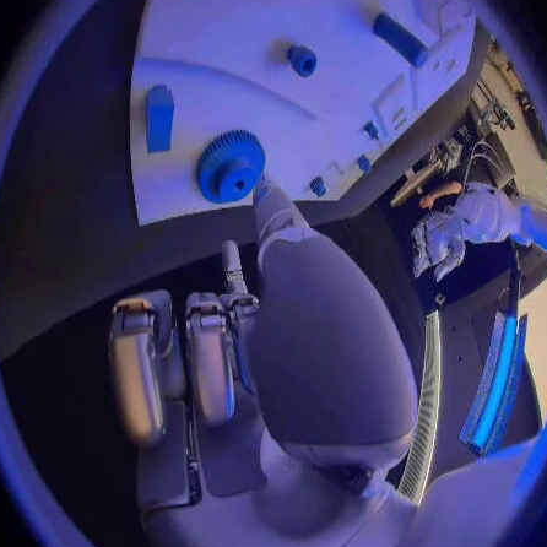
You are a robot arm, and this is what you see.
Relative to the surface at (199, 117), the surface at (290, 178) is further back by 12.0 cm.
Relative to the surface at (171, 202), the surface at (313, 173) is further back by 9.3 cm.
Relative to the surface at (141, 178), the surface at (188, 205) is further back by 5.3 cm.
distance from the surface at (188, 205) to the surface at (199, 117) is roughly 7.5 cm
The z-distance from the camera to the surface at (217, 113) is 8.6 cm.
